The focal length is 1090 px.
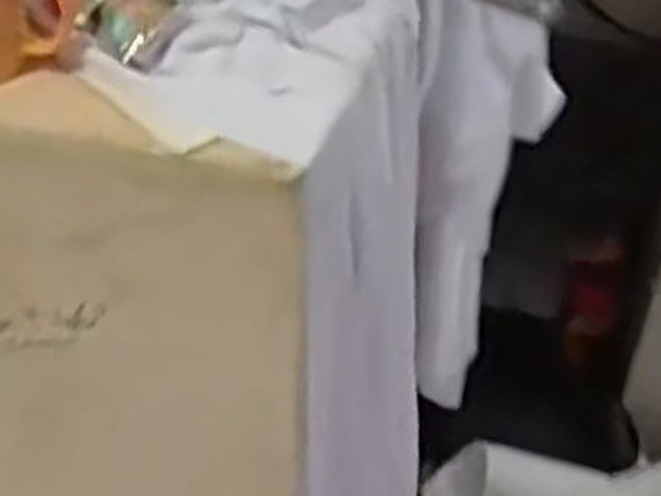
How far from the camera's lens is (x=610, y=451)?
1.71 meters

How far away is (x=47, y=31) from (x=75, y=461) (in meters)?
0.40

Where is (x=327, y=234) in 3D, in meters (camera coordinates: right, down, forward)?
(-0.003, -0.009, 0.722)

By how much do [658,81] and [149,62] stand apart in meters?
1.22

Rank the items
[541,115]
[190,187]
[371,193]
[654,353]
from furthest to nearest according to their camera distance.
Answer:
[654,353] > [541,115] > [371,193] > [190,187]

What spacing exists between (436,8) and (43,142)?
380 millimetres

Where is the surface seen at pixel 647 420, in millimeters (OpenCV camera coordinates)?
(479, 263, 1717)

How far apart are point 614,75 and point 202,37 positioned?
1214mm

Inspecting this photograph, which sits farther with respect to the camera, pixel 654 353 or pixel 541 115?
pixel 654 353

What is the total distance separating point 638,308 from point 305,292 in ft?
3.36

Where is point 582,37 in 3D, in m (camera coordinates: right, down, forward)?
(0.399, -0.337, 1.790)

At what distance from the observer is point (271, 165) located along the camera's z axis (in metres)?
0.67

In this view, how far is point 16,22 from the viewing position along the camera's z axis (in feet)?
2.29

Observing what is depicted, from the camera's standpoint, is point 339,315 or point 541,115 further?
point 541,115

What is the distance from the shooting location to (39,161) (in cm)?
68.4

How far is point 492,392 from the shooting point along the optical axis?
1.72 m

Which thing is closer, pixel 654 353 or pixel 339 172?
pixel 339 172

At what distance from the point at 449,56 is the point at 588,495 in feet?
3.23

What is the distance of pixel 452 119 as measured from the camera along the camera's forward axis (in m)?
0.99

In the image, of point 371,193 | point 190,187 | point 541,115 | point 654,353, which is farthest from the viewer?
point 654,353

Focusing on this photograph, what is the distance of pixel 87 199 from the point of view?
0.71 metres

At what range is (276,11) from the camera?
73.0cm

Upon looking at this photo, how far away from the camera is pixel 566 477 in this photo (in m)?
1.72
